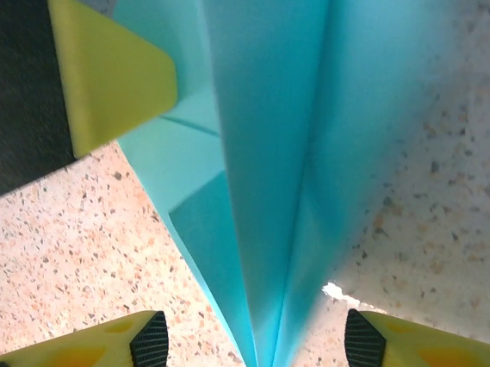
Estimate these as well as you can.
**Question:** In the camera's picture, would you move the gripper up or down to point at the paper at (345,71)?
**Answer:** Up

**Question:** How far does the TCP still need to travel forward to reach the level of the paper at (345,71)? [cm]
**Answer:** Approx. 3.8 centimetres

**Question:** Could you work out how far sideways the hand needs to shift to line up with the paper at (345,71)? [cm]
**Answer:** Right 2.6 centimetres

